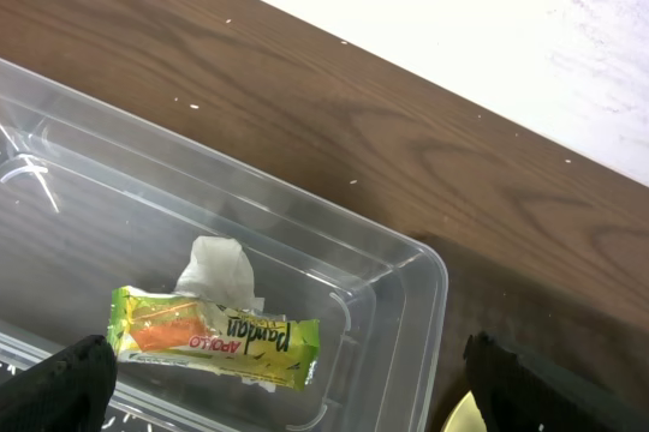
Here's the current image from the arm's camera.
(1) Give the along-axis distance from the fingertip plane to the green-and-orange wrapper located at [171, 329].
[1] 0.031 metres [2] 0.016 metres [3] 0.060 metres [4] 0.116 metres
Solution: 4
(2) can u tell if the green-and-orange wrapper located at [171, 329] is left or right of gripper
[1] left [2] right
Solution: 1
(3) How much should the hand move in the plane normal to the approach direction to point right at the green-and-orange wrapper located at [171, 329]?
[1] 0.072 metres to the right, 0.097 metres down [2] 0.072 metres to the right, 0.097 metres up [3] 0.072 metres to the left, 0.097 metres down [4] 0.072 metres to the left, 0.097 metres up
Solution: 3
